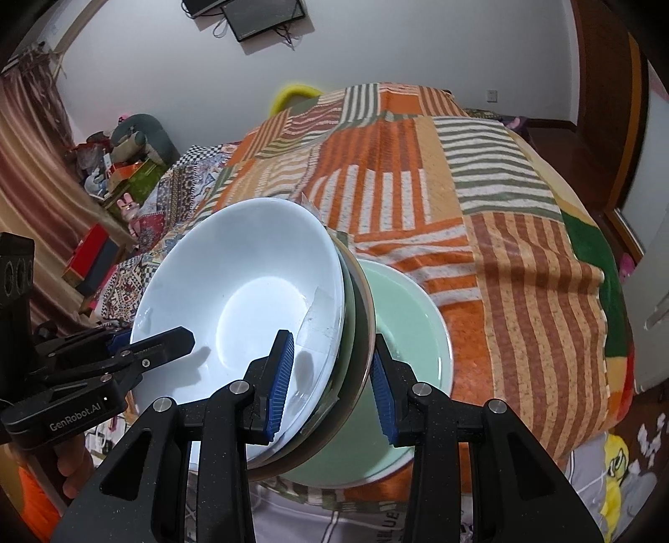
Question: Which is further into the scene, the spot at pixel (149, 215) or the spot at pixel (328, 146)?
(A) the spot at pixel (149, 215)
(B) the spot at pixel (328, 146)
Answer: (A) the spot at pixel (149, 215)

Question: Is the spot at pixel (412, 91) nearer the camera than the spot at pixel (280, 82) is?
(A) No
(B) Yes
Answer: (B) Yes

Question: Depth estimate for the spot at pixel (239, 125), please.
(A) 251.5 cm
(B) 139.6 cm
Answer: (B) 139.6 cm

